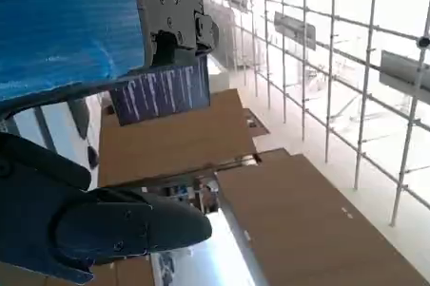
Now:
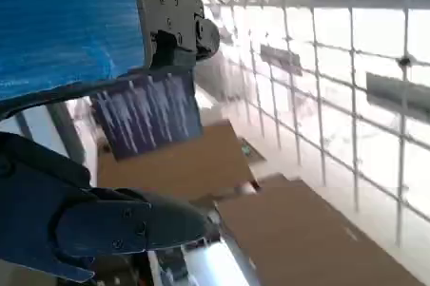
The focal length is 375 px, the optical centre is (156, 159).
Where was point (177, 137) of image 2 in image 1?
[181, 107]
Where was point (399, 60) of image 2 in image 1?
[418, 40]
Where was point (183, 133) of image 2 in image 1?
[187, 104]
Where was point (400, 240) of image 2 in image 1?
[395, 222]
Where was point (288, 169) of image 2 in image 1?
[292, 144]
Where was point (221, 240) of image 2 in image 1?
[218, 210]
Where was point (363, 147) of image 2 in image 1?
[370, 128]
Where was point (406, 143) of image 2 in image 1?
[414, 126]
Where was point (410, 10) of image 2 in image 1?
out of view
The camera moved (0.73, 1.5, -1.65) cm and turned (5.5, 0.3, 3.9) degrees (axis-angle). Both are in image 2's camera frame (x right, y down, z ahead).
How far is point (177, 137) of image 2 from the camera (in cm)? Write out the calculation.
In image 1: (181, 107)
Lens distortion: small
Corrected for the turn = (181, 107) rotated by (-5.5, -0.3, -3.9) degrees = (176, 142)
Shift in y = 142 - 137 = 5 px, too small to triangulate
Depth ≈ 143.7 cm
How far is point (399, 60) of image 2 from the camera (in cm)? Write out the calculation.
In image 1: (418, 40)
Lens distortion: small
Corrected for the turn = (418, 40) rotated by (-5.5, -0.3, -3.9) degrees = (401, 62)
Shift in x = 401 - 399 = 2 px, too small to triangulate
Depth ≈ 262.0 cm
